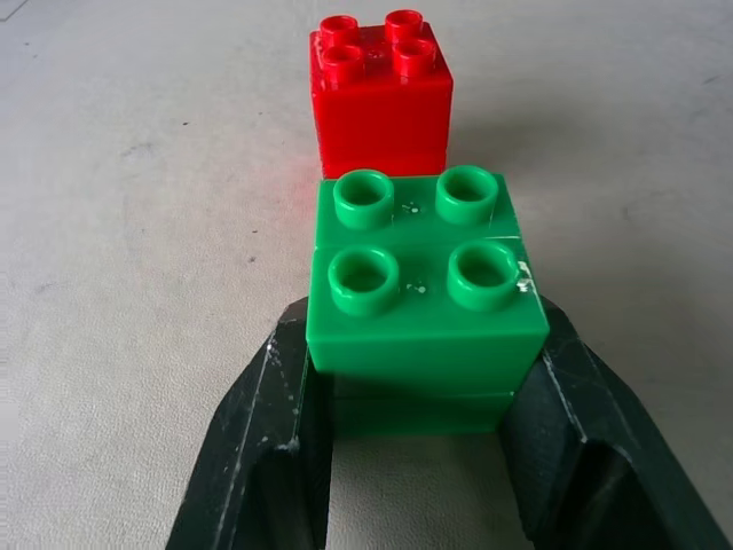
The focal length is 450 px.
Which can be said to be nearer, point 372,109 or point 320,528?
point 320,528

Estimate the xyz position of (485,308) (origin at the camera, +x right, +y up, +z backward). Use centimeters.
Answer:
(1.7, -0.5, -6.4)

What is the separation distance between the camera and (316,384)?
0.071 metres

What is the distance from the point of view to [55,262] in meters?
0.124

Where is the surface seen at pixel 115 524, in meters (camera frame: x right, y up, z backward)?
(-0.046, -0.045, -0.081)

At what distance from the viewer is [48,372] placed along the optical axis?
10.2 centimetres

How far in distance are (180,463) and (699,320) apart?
0.370ft

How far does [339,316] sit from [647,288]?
7.9cm

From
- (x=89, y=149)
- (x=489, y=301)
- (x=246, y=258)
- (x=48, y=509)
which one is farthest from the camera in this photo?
(x=89, y=149)

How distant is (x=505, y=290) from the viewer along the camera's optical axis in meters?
0.063

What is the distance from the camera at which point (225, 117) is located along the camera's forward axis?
0.537 ft

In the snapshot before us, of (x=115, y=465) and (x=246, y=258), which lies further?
(x=246, y=258)

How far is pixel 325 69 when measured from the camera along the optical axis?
9.6cm

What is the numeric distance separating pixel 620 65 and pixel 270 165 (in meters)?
0.136

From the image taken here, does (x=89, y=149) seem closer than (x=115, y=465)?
No

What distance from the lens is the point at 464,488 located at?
0.078m

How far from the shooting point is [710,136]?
13.9 cm

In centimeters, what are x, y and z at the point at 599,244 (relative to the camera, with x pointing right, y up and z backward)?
(5.9, 0.8, -11.4)

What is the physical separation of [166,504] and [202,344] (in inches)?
1.34

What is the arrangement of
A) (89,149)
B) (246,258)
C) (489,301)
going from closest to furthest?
(489,301), (246,258), (89,149)

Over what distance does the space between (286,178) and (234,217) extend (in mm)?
21

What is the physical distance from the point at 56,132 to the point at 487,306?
17.8 centimetres

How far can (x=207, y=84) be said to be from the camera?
7.09 inches
